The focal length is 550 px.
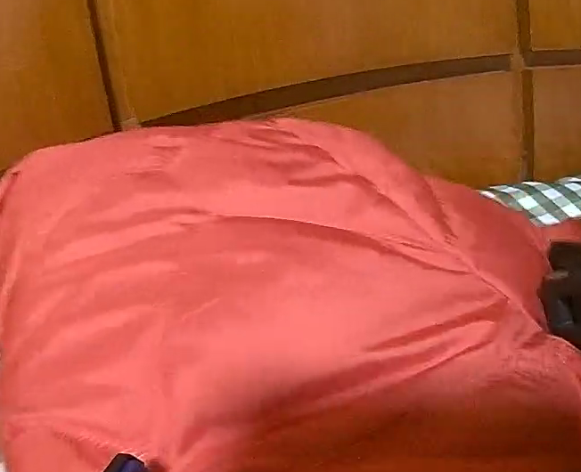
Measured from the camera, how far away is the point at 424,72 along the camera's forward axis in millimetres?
488

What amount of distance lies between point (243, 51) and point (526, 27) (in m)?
0.290

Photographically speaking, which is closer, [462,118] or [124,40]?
[124,40]

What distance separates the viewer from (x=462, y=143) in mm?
528

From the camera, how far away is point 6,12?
1.190ft

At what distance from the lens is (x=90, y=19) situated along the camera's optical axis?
38.8 cm

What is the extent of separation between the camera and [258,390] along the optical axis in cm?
11.5

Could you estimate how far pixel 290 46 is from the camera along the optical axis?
0.445 meters

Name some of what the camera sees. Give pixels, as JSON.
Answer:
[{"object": "small orange-red puffer jacket", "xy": [291, 321]}]

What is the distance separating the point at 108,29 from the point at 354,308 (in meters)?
0.365

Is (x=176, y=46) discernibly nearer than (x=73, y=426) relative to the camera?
No

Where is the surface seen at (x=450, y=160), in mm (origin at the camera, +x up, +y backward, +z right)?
(78, -532, 158)

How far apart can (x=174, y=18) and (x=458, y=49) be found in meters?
0.264

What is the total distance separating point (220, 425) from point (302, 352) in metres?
0.024

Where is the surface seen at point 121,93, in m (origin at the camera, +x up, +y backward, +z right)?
(0.117, -0.418, -0.138)

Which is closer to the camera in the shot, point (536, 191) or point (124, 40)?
point (124, 40)

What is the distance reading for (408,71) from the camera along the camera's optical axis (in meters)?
0.483

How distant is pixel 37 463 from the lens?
0.116 metres
